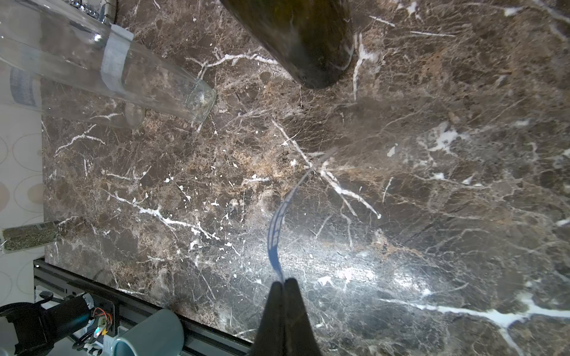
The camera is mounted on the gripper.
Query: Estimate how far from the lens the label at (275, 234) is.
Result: 0.271 meters
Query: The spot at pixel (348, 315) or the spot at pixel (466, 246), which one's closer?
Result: The spot at pixel (466, 246)
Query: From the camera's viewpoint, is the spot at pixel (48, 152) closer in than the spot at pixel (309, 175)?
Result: No
